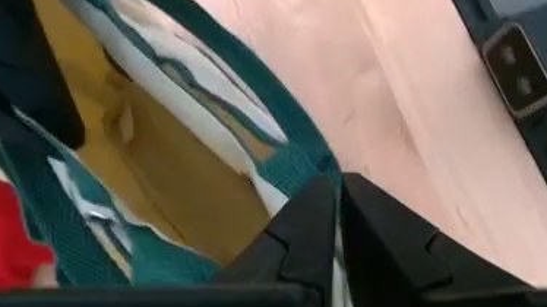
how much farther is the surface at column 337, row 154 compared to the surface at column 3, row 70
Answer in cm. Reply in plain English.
The surface at column 337, row 154 is 14.1 centimetres farther back.
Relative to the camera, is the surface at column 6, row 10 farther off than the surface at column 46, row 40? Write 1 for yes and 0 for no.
0
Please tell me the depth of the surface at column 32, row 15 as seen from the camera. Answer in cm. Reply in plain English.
It's roughly 13.7 centimetres from the lens.
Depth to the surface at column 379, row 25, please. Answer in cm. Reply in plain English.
28.2 centimetres from the camera.
